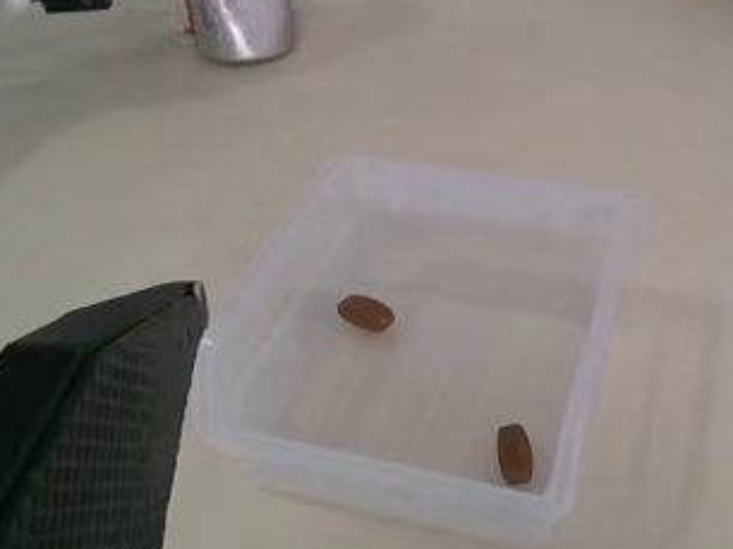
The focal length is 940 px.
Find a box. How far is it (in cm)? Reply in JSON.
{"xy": [499, 274], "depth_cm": 32.6}
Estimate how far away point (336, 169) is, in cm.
37.4
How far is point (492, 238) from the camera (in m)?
0.341
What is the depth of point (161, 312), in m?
0.092
